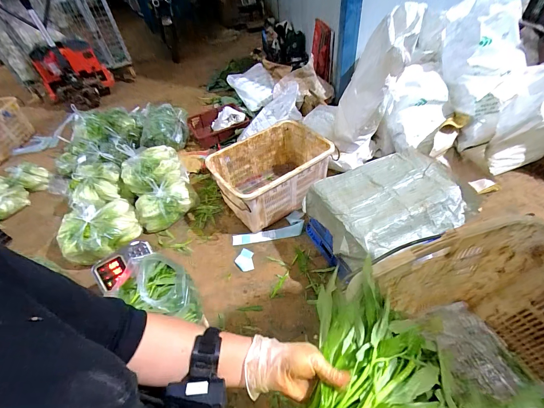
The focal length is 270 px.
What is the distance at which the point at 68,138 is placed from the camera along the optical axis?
2.191 m

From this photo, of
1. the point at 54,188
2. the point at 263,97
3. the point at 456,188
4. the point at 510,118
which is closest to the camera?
the point at 456,188

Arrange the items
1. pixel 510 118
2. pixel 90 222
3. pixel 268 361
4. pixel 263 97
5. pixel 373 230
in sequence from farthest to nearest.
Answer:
pixel 263 97
pixel 510 118
pixel 90 222
pixel 373 230
pixel 268 361

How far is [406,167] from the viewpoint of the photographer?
1.406 metres

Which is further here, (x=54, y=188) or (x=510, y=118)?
(x=54, y=188)

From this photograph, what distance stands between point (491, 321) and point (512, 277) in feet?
0.563

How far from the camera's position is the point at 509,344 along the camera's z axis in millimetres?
691

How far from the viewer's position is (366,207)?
1.239 metres

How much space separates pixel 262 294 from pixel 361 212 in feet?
2.169

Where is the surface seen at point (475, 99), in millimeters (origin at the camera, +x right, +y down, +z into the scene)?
(1318, -675, 1720)

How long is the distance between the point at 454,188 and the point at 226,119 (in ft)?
5.560

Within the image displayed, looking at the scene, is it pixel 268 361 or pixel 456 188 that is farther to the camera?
pixel 456 188

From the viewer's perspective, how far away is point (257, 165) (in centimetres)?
187.9

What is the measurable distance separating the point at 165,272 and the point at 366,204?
931 millimetres

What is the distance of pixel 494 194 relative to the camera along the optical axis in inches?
66.01

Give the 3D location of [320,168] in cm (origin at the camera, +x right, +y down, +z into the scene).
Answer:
(30.9, -22.7, 168.6)

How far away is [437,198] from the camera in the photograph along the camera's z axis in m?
1.253

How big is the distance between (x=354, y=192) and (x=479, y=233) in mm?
758

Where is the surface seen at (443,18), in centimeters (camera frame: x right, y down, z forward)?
(138.9, -150.4, 214.6)

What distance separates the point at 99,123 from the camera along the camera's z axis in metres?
2.047

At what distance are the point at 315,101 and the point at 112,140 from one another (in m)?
1.731

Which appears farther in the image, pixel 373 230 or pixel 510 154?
pixel 510 154

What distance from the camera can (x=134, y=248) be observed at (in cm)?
113.7
